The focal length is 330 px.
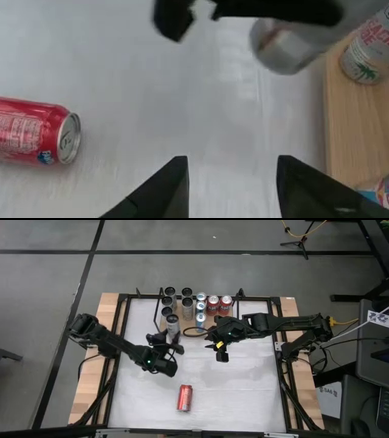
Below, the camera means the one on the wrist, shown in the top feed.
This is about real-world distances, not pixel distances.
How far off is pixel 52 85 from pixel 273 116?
0.274 meters

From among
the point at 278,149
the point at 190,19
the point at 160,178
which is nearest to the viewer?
the point at 160,178

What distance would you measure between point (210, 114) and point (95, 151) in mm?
143

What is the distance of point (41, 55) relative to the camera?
1.400 feet

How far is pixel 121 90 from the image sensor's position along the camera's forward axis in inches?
16.31

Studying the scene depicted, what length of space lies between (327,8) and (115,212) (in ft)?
0.621

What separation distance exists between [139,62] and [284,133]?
0.666ft

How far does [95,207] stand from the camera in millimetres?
360

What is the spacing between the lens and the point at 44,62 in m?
0.423

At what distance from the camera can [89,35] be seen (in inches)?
17.44

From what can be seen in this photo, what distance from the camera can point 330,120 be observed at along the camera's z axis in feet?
1.139

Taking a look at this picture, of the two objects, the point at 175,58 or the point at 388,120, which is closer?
the point at 388,120

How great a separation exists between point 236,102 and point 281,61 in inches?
5.96

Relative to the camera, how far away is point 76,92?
409 millimetres

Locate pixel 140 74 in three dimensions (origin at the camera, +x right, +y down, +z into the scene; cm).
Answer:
(-6.8, -4.3, 42.4)

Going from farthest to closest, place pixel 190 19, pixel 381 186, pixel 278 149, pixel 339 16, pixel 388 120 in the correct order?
1. pixel 278 149
2. pixel 388 120
3. pixel 381 186
4. pixel 339 16
5. pixel 190 19

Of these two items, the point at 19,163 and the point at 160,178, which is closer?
the point at 160,178

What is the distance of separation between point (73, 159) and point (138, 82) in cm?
12.1

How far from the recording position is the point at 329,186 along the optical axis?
0.083m

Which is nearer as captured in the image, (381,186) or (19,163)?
(381,186)

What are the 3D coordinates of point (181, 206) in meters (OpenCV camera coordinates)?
(-0.003, 0.025, 0.085)

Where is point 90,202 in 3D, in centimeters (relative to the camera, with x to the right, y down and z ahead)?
(-11.5, 10.3, 36.3)

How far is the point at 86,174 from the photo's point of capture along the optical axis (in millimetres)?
375
